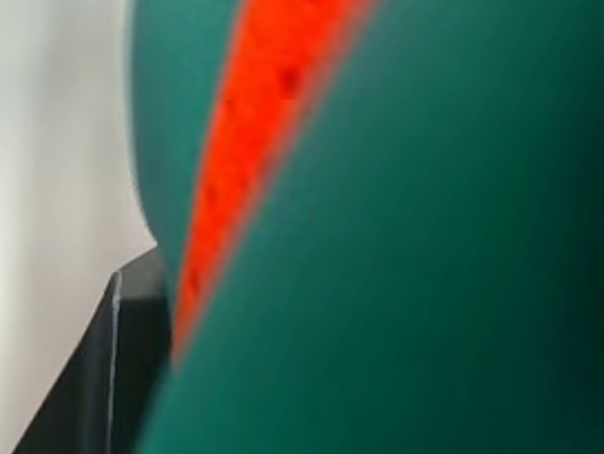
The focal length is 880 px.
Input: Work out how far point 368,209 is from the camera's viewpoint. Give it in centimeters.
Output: 5.5cm
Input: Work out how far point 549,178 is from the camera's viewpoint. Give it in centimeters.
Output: 5.4cm
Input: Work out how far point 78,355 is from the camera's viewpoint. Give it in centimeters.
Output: 7.3cm
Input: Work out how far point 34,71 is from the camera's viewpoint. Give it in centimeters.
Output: 33.7cm
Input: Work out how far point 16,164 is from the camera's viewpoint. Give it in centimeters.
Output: 30.7cm
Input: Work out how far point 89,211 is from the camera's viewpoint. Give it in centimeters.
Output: 29.1cm
